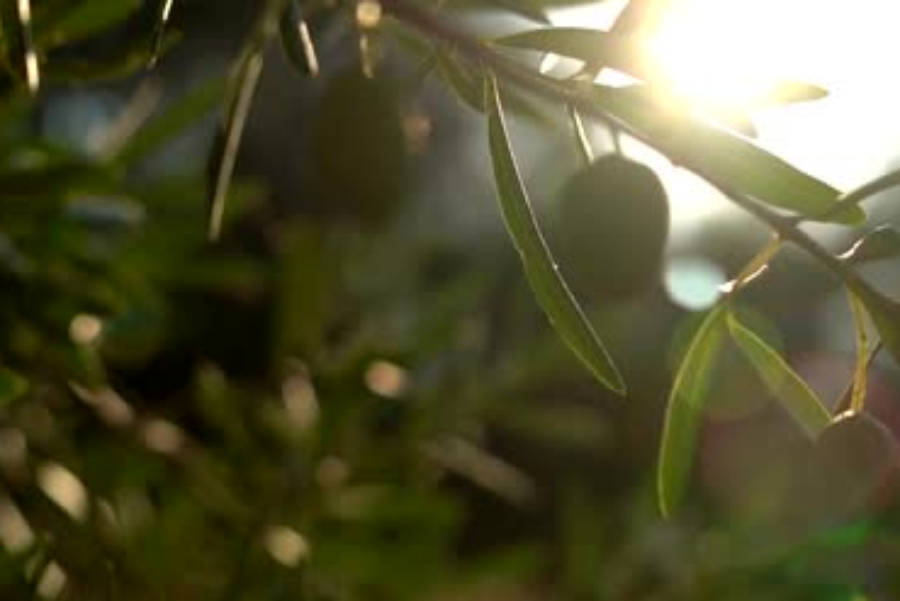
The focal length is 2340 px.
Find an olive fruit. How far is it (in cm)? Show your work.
Pixel: (358, 152)
Endpoints: (353, 71), (368, 225)
Apparent size = √((368 − 353)² + (225 − 71)²) = 155 px
Actual size ≈ 2.4 cm
Depth = focal length × actual size ÷ apparent size = 2340 × 2.4 ÷ 155 = 36.2 cm
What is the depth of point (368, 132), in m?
0.36
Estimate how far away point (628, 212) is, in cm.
32.4
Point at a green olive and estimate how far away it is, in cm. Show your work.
Pixel: (611, 229)
Endpoints: (604, 298), (621, 156)
Apparent size = √((621 − 604)² + (298 − 156)²) = 143 px
Actual size ≈ 2.0 cm
Depth = focal length × actual size ÷ apparent size = 2340 × 2.0 ÷ 143 = 32.7 cm
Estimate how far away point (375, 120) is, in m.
0.36
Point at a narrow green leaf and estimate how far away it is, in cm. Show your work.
Pixel: (541, 254)
Endpoints: (487, 79), (616, 392)
Apparent size = √((616 − 487)² + (392 − 79)²) = 339 px
Actual size ≈ 4.6 cm
Depth = focal length × actual size ÷ apparent size = 2340 × 4.6 ÷ 339 = 31.8 cm
